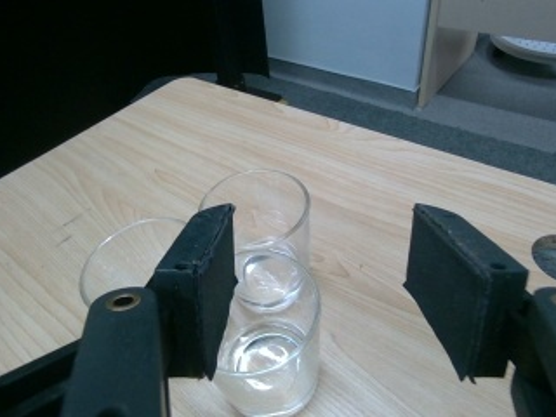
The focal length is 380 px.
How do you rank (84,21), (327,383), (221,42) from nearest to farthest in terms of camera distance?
(327,383) → (84,21) → (221,42)

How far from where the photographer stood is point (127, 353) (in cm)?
5.5

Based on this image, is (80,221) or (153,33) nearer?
(80,221)

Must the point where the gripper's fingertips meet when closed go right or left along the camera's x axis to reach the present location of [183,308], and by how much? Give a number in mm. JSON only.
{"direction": "left", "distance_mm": 30}

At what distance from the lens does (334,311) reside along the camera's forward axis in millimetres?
278

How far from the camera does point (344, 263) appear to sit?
30.7cm

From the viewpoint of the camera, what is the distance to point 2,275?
347 mm

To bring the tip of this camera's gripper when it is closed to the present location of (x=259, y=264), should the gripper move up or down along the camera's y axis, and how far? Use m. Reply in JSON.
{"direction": "down", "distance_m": 0.027}

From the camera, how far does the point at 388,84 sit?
1.514 m

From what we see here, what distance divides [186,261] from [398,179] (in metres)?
0.328

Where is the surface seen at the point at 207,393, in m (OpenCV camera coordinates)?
(-0.046, 0.122, 0.248)

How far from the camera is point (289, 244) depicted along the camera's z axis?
230mm

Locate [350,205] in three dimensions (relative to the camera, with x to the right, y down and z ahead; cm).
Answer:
(6.8, -0.2, 35.2)

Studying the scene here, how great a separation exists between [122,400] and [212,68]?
167.9 cm

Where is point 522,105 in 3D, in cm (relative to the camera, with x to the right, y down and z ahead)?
(94.8, -40.1, 142.3)

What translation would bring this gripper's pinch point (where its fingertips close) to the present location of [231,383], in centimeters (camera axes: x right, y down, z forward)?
(-3.5, 7.7, 7.0)

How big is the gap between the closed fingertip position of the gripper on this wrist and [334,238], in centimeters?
21.8

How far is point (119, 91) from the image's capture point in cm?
128.7

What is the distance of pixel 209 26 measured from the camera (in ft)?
4.708

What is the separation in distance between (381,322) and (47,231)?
327 millimetres

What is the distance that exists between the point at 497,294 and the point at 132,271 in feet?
0.738

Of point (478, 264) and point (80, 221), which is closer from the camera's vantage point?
point (478, 264)

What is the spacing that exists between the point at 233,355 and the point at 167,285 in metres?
0.204

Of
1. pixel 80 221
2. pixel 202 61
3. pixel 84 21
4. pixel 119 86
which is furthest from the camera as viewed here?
pixel 202 61

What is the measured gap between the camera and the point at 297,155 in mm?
417

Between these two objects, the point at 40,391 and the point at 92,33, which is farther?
the point at 92,33

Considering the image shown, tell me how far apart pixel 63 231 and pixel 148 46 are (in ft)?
3.780
